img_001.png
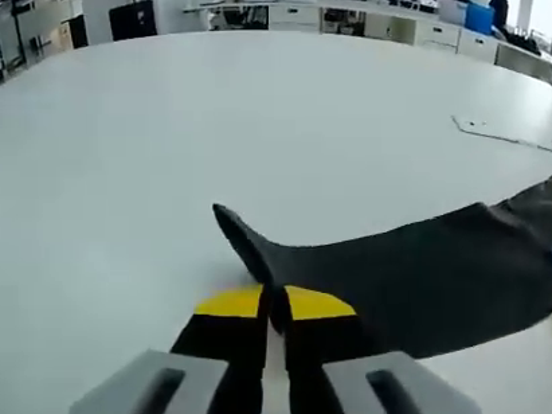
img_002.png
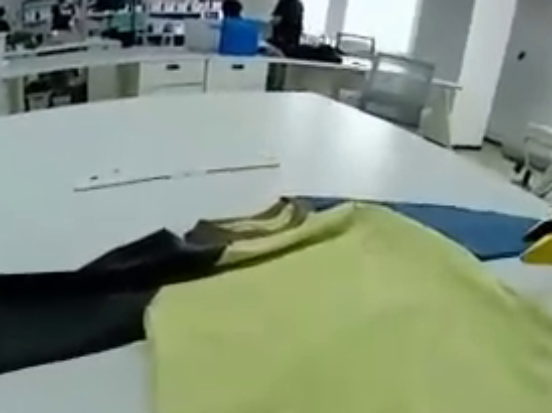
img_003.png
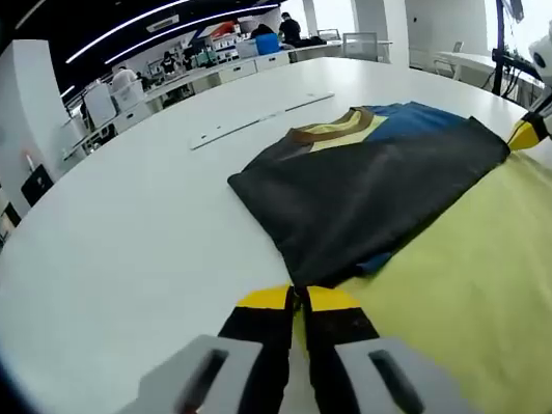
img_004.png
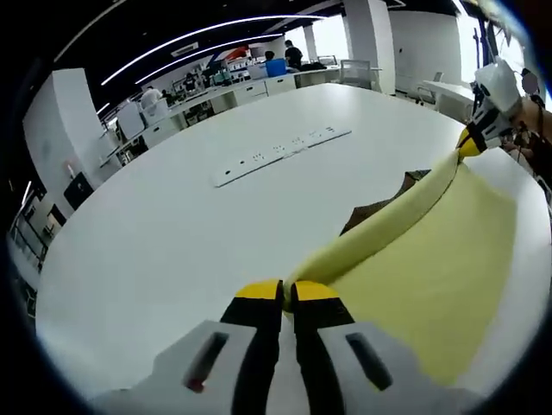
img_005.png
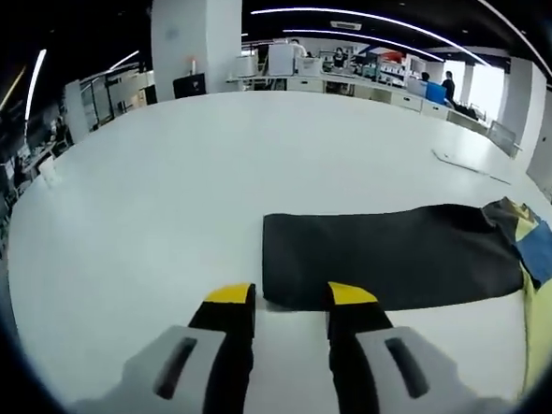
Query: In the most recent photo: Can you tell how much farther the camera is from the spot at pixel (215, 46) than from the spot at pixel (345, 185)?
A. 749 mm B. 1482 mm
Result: B.
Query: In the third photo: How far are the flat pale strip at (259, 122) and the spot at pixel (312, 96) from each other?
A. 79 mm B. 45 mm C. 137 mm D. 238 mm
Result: C.
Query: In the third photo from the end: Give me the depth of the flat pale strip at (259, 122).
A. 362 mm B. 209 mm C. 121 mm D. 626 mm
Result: A.
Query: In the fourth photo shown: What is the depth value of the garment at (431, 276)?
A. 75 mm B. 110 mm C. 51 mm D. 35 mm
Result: B.
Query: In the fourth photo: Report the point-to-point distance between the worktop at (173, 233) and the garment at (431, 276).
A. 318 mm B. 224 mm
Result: A.
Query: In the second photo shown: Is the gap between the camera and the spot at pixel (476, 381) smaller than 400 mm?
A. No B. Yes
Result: B.
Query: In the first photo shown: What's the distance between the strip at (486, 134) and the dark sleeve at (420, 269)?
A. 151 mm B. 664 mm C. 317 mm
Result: C.
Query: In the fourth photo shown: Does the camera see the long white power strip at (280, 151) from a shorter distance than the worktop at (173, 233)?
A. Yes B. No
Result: B.
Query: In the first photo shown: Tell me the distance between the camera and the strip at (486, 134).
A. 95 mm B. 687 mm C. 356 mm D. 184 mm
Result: C.
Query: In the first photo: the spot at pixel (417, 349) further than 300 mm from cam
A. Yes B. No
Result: B.
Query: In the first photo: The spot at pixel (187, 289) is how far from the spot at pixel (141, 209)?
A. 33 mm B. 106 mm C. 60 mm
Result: B.
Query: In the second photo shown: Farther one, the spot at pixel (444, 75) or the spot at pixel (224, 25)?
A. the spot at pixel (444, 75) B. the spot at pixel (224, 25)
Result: A.
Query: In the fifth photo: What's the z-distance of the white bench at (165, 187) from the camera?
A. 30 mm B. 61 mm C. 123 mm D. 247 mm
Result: D.
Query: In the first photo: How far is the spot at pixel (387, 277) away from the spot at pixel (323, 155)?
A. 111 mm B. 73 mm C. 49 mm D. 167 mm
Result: D.
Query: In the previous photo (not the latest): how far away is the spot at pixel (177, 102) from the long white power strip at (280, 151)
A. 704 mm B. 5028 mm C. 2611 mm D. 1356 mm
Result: B.
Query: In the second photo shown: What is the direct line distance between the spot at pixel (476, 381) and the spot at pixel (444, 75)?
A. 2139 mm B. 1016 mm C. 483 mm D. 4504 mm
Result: D.
